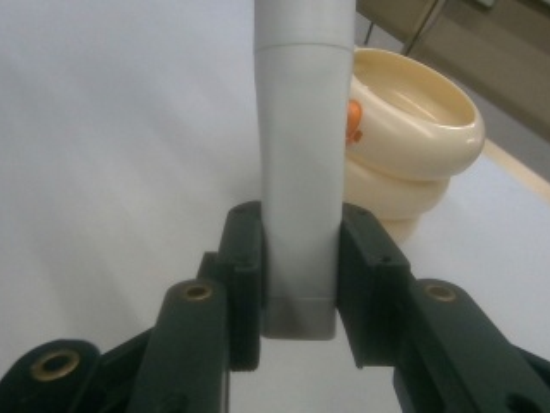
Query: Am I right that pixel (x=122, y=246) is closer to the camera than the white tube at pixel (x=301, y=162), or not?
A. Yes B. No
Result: B. No
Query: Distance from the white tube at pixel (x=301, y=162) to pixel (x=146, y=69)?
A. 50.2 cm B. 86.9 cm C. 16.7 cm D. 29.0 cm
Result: D. 29.0 cm
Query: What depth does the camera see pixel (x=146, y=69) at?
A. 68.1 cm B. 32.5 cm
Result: B. 32.5 cm
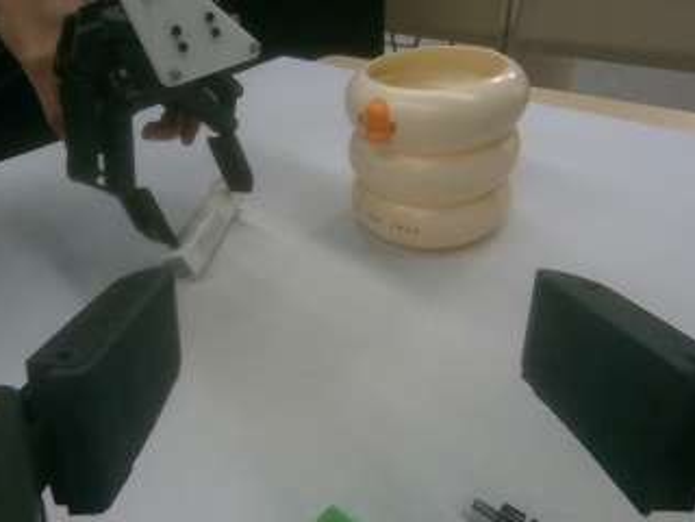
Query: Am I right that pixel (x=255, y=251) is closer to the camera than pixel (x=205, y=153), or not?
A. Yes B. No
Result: A. Yes
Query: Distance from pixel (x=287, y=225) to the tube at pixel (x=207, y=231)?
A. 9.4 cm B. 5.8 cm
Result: B. 5.8 cm
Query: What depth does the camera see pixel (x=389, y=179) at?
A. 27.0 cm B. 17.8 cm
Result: A. 27.0 cm
